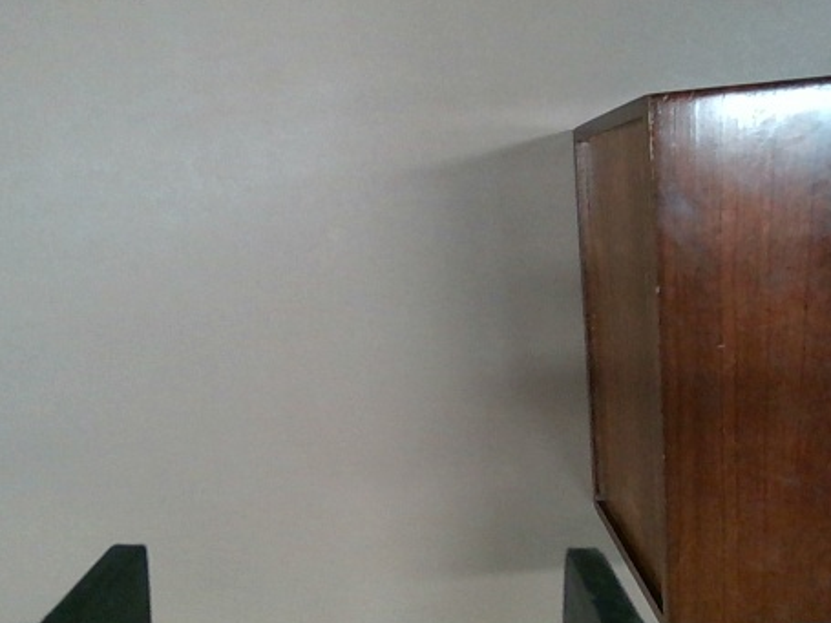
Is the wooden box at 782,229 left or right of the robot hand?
right
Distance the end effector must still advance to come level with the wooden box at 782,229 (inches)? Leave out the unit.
10.1
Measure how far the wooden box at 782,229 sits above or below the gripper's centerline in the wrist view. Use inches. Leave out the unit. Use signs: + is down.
-3.6
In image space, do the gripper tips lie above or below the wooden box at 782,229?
below
